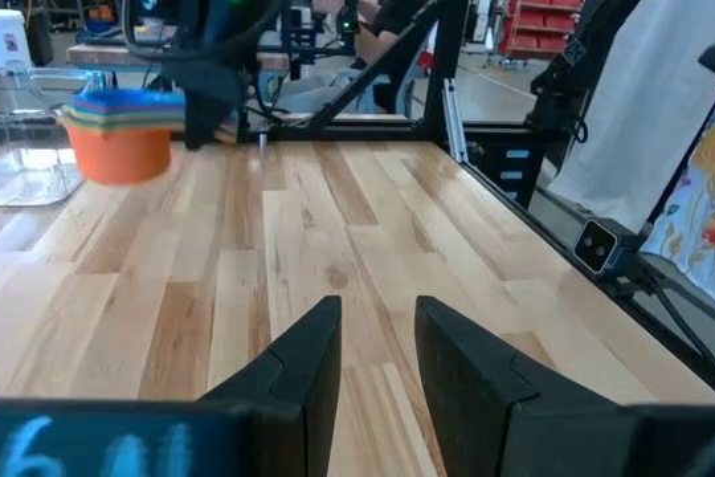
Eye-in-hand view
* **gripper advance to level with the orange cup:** 274 millimeters
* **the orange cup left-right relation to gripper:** left
